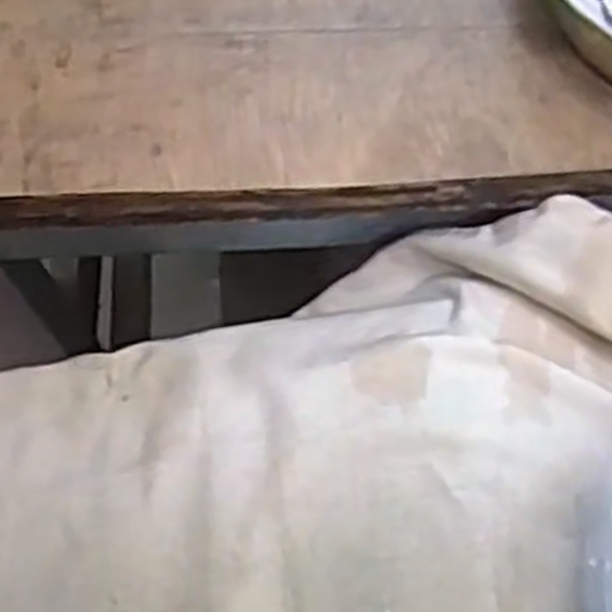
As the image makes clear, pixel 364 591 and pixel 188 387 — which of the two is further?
pixel 188 387

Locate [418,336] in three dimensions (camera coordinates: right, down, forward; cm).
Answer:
(3.1, 0.8, 27.9)

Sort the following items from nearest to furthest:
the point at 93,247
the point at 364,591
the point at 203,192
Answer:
the point at 364,591 → the point at 203,192 → the point at 93,247

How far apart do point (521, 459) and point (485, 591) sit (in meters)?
0.036

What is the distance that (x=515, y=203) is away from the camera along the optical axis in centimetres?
28.3

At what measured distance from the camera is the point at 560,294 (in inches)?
10.97

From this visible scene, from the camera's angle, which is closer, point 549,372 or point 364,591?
point 364,591

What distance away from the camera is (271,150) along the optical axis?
10.87 inches

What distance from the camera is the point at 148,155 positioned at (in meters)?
0.275

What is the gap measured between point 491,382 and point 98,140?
0.400 ft

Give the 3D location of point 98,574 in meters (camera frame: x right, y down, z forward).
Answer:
(-0.048, 0.062, 0.244)

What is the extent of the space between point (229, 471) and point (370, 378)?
1.72 inches

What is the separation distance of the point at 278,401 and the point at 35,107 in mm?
102

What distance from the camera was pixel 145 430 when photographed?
26.5cm

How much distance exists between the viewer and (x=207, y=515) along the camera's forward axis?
250 millimetres

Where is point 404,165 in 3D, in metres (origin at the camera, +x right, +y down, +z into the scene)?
(0.026, -0.037, 0.270)

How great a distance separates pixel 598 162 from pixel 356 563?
0.125 m

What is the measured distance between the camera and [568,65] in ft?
0.955

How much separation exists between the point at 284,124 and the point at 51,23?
73 millimetres

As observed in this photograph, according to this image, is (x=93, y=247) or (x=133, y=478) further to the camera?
(x=93, y=247)

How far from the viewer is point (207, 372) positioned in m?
0.277

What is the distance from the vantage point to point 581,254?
0.898 ft

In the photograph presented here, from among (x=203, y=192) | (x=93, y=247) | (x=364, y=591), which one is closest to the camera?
(x=364, y=591)
